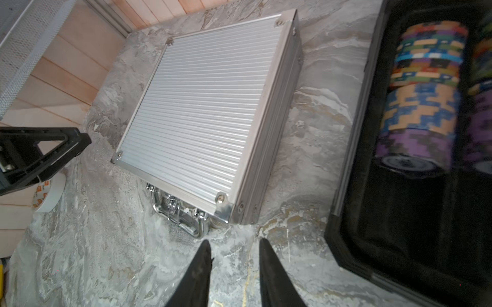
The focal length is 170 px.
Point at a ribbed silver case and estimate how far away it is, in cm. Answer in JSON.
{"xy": [200, 140], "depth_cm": 18.1}
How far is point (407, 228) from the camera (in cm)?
12.9
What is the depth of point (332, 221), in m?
0.12
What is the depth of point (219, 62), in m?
0.21
